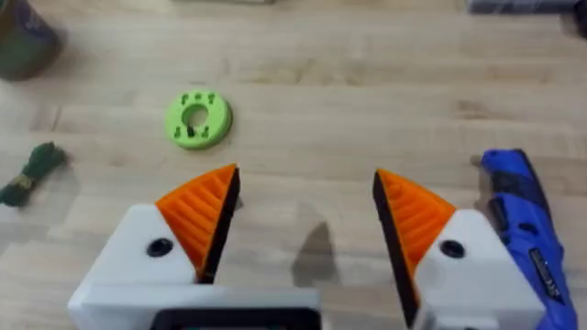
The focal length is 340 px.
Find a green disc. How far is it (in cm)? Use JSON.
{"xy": [198, 137], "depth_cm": 43.6}
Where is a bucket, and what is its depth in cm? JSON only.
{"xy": [29, 39], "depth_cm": 50.6}
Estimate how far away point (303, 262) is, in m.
0.38
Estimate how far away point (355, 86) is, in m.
0.45
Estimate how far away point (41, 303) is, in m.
0.41
